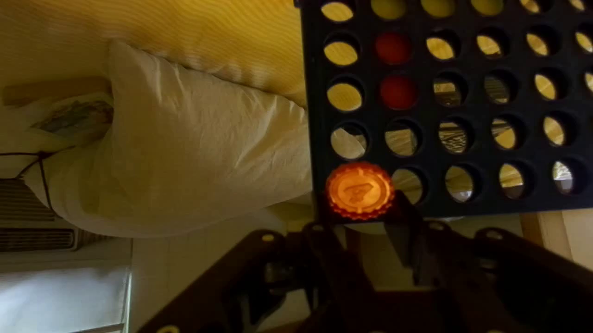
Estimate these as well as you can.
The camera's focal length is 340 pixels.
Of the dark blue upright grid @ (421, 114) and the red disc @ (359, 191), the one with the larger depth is the dark blue upright grid.
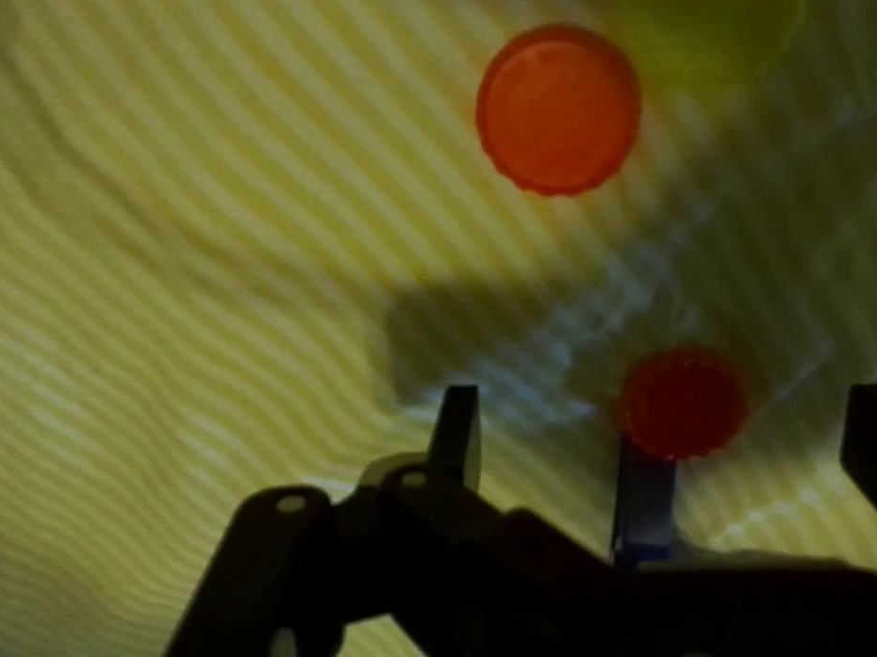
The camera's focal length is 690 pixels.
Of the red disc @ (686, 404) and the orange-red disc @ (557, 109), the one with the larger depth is the red disc.
